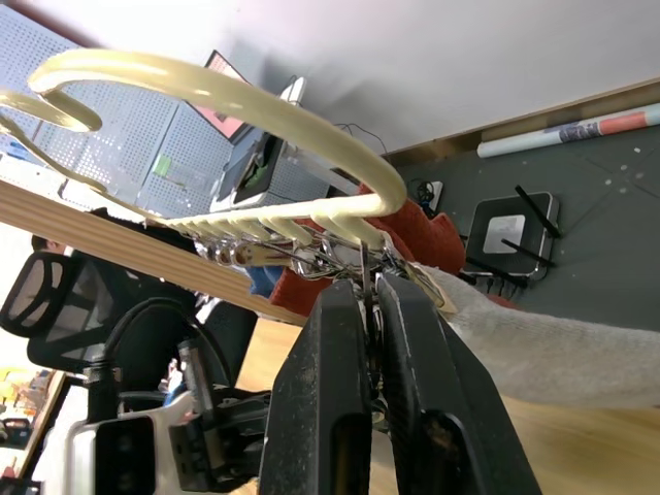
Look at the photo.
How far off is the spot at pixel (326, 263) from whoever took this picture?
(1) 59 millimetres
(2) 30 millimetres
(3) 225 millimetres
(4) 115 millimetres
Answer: 4
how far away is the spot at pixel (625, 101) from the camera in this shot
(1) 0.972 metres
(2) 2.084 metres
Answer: 1
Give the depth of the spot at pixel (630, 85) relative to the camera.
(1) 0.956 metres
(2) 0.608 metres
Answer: 1
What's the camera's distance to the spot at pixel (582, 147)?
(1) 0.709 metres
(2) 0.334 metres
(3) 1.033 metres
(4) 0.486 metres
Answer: 3
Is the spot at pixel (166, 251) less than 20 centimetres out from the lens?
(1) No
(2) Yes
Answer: 1
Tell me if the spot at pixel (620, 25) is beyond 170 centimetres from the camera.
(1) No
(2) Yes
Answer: 1
